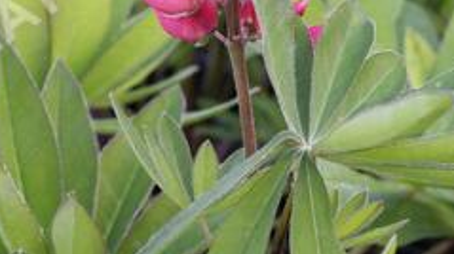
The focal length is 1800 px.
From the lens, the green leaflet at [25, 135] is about 26.4 inches away.
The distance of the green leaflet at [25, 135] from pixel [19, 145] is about 0.2 inches.
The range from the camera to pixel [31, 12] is 29.6 inches.
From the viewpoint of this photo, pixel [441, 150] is 23.6 inches away.
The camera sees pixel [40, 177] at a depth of 26.8 inches.
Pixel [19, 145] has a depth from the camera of 26.5 inches.
